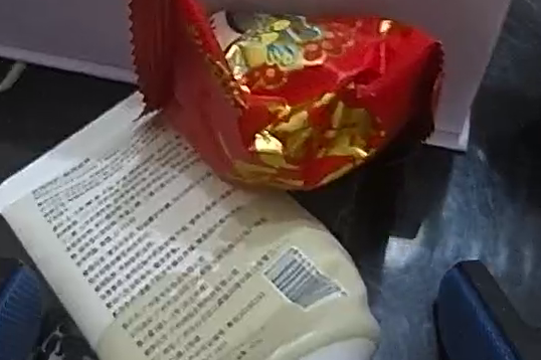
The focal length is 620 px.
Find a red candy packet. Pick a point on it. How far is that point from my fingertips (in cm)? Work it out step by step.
Where the fingertips would meet: at (244, 267), depth ~ 12.9 cm
Red candy packet: at (289, 102), depth ~ 10.3 cm
Forward = object depth - fingertip depth = 10.3 - 12.9 = -2.6 cm
Right of the fingertips ~ 0.7 cm
Down from the fingertips ~ -3.6 cm
Distance = sqrt(forward**2 + right**2 + down**2) = sqrt((-2.6)**2 + 0.7**2 + (-3.6)**2) = 4.5 cm
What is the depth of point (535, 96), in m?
0.150
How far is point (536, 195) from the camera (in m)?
0.133
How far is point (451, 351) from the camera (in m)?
0.106
